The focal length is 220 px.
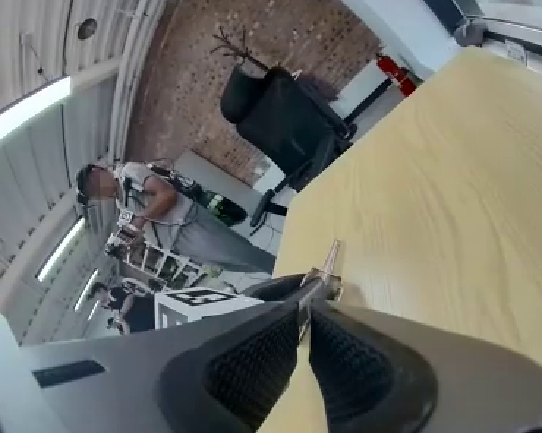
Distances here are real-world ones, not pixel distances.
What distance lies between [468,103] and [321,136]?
813 millimetres

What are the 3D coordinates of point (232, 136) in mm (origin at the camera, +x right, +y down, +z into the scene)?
(-557, -1092, 2953)

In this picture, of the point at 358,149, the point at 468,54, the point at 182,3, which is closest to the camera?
the point at 468,54

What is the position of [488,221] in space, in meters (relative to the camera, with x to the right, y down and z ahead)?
(0.209, 0.012, 0.156)

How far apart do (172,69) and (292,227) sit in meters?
2.89

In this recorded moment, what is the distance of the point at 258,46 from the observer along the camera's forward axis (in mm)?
2013

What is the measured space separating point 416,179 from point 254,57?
8.377 ft

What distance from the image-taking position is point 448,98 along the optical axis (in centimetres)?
25.9

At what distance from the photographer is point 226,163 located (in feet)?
10.87

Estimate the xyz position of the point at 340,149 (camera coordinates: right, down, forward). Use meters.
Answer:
(0.302, -0.291, 0.905)

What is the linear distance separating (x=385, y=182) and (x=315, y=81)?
2.38 m

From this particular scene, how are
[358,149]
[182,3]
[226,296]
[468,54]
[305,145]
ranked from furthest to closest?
[182,3] > [305,145] > [358,149] > [468,54] > [226,296]

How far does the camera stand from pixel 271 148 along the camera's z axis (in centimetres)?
119.8

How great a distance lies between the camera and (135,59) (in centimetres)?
206.0

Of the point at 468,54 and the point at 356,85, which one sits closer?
the point at 468,54

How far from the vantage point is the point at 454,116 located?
0.777ft

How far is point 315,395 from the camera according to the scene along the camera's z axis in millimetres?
253

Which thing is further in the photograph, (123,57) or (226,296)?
(123,57)

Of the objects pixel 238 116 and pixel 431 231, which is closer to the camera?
pixel 431 231

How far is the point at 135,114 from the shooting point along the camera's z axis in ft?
9.55

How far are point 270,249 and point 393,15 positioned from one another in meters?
2.52

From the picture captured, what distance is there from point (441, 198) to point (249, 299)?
0.24 m

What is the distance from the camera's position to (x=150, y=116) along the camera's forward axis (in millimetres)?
2909
